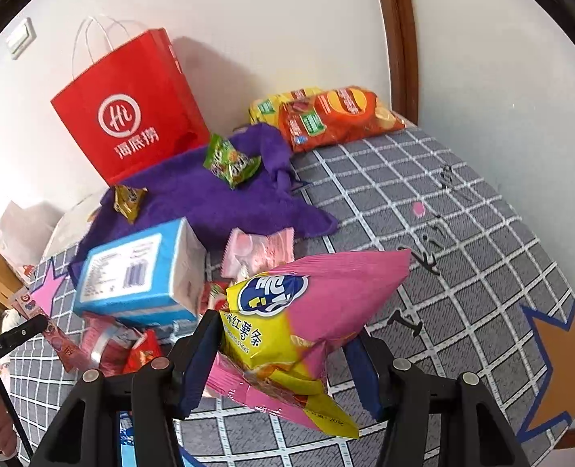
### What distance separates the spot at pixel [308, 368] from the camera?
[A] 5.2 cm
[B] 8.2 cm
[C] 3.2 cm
B

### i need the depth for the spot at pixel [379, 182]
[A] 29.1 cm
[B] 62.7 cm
A

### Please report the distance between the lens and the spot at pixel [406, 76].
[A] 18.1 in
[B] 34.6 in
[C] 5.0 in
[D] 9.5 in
A

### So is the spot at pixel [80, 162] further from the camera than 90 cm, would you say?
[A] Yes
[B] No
B

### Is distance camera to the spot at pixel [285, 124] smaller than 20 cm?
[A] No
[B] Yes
A

